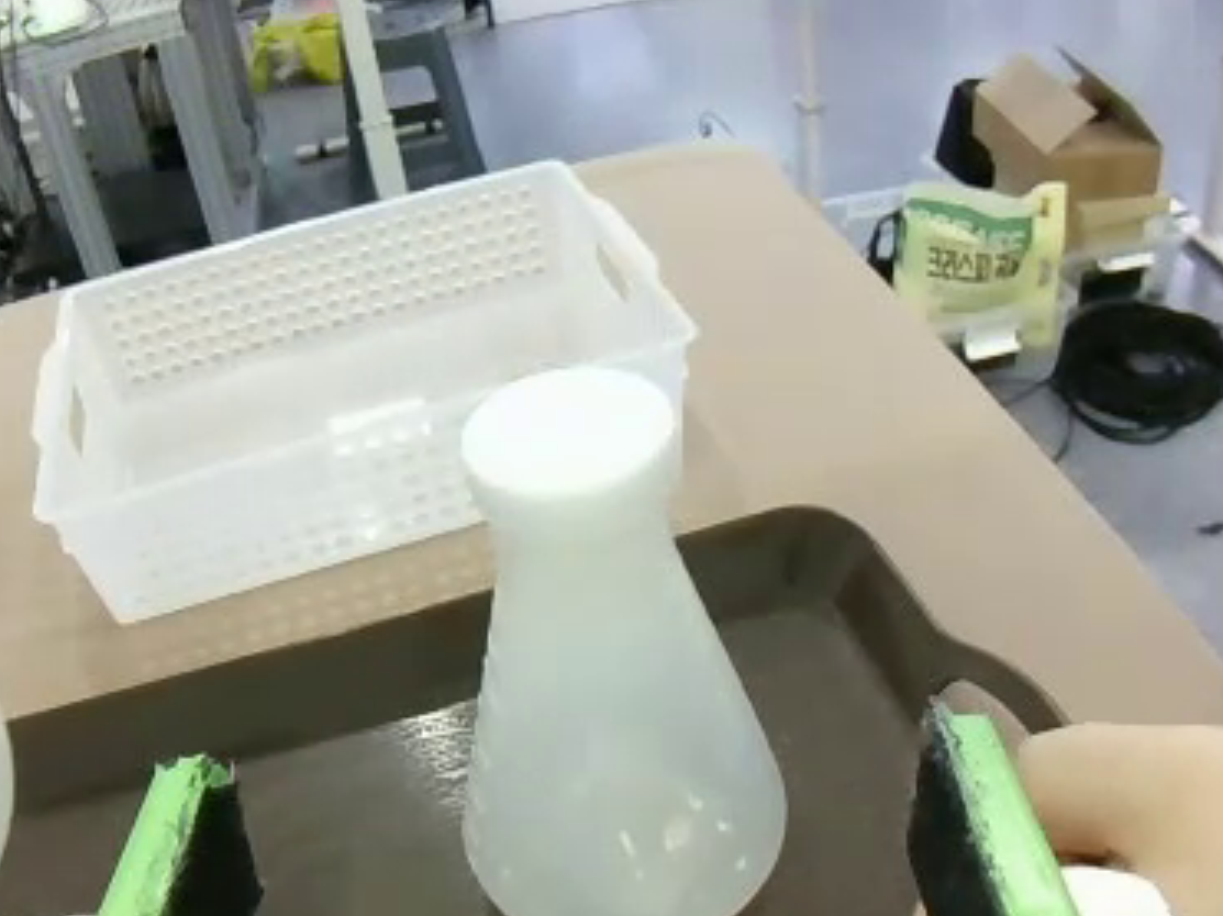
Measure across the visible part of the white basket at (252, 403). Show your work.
Physical size ≈ 28.5 cm
Opposite edges: (40, 473), (664, 292)
Apparent size = √((664 − 40)² + (473 − 292)²) = 650 px
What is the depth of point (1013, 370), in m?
1.979
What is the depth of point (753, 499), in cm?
52.1
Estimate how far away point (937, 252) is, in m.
1.821
